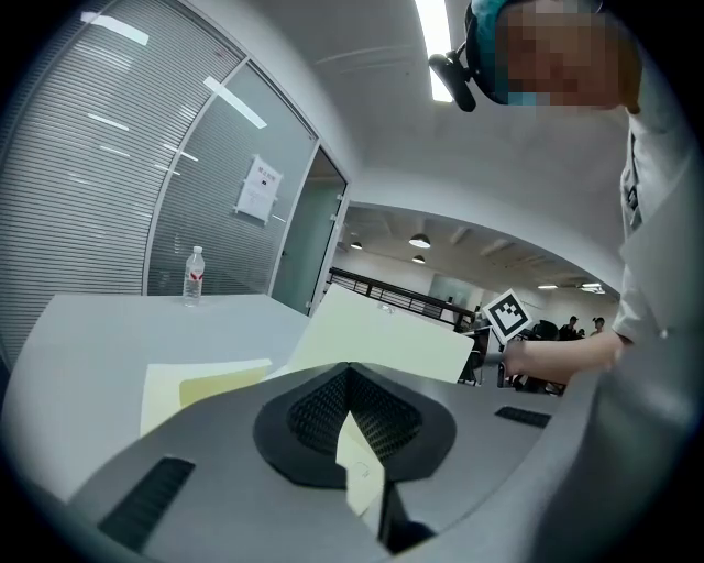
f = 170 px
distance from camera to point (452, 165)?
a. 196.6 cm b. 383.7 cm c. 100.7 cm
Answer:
a
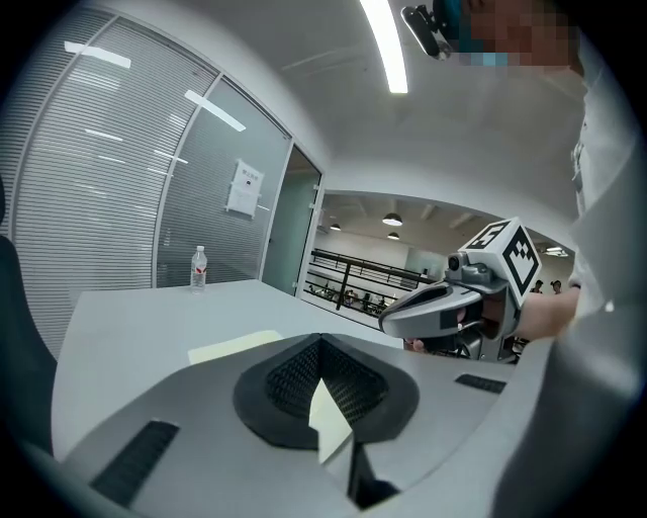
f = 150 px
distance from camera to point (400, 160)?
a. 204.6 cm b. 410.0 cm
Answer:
a
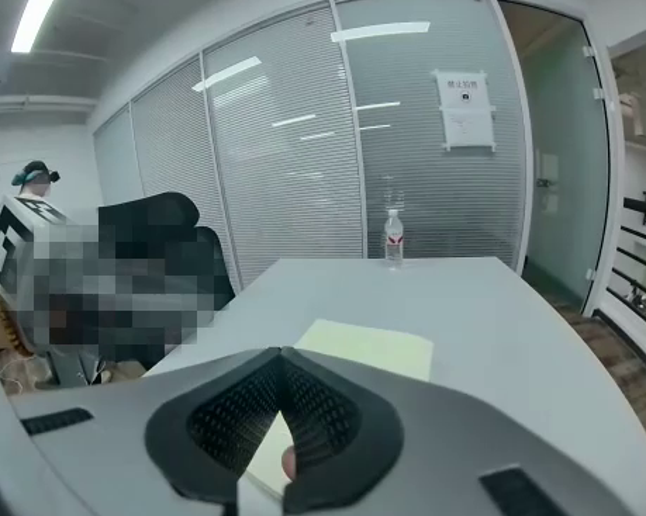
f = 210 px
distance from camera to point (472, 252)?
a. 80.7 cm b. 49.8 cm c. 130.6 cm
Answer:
c
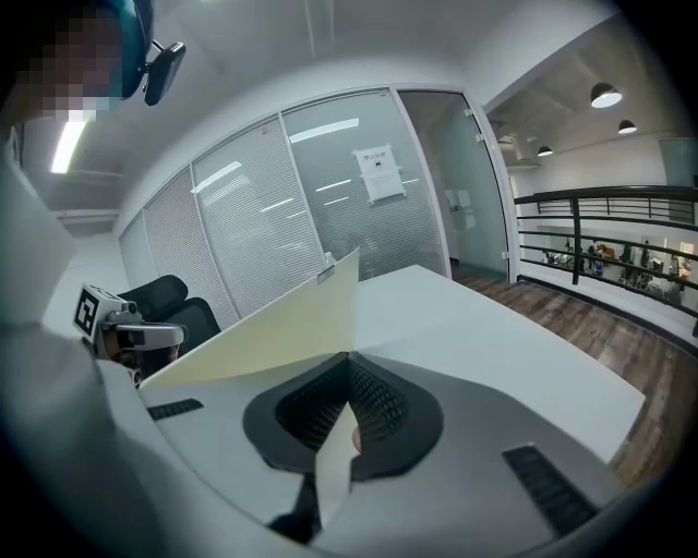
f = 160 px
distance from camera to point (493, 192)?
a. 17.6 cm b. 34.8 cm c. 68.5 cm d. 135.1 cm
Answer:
d
